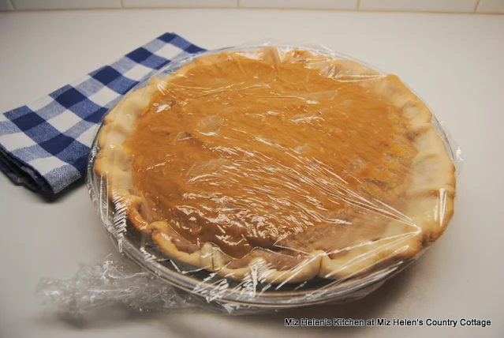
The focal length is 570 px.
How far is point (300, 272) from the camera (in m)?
0.340
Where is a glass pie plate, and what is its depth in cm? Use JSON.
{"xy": [213, 280], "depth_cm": 34.4}
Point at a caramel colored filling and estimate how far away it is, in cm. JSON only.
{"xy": [266, 153], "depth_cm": 40.8}
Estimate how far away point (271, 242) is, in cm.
36.3
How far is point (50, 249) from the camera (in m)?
0.403
